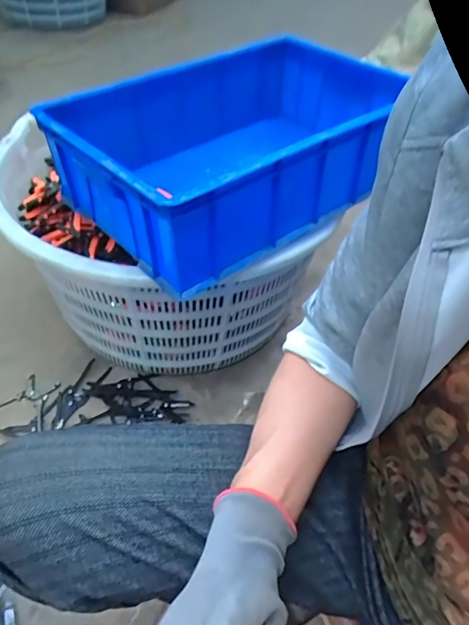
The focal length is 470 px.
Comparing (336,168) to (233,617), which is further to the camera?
(336,168)

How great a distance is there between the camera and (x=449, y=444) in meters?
0.254

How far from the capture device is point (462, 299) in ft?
0.729

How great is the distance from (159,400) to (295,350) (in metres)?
0.494

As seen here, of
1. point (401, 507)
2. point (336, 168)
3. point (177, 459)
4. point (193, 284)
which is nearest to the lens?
point (401, 507)

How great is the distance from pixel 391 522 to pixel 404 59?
1.502 meters

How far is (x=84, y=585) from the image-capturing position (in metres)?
0.341

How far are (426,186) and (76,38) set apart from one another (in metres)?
1.747

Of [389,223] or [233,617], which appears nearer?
[233,617]

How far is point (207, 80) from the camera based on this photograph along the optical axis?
804 millimetres

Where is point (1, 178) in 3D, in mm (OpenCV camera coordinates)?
(-423, -243, 859)

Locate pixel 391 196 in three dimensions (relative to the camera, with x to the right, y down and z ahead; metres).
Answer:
(0.091, -0.067, 0.273)

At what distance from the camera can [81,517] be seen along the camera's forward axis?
33.9 cm

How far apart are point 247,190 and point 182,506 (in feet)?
1.149

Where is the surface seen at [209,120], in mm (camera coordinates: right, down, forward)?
(-44, -336, 826)

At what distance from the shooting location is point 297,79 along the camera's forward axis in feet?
2.885

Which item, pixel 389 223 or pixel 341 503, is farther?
pixel 341 503

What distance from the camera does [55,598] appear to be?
344 mm

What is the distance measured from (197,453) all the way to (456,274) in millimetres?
256

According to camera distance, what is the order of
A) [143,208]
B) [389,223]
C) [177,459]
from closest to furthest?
[389,223] < [177,459] < [143,208]

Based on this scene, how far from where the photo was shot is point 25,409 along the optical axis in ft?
2.738

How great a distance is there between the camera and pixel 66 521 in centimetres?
33.6

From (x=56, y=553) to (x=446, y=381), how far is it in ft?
0.935
